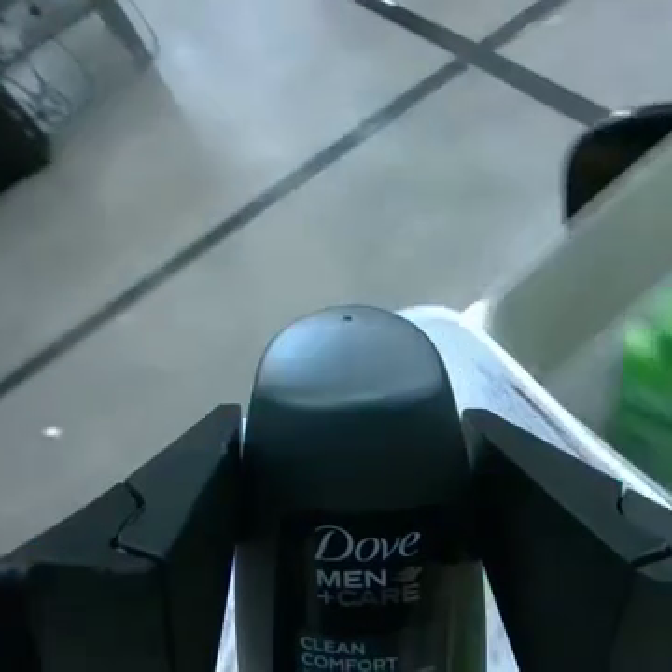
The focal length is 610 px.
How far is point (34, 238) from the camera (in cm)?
225.7
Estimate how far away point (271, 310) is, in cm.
159.9
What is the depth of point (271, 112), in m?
2.13
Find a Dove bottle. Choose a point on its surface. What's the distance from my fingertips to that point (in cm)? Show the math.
Where the fingertips would meet: pixel (355, 446), depth ~ 11.0 cm
Dove bottle: pixel (359, 570), depth ~ 8.3 cm
Ahead = object depth - fingertip depth = 8.3 - 11.0 = -2.7 cm
Right of the fingertips ~ -0.2 cm
Down from the fingertips ~ 1.3 cm
Total distance = sqrt(ahead**2 + right**2 + down**2) = sqrt((-2.7)**2 + (-0.2)**2 + 1.3**2) = 3.0 cm
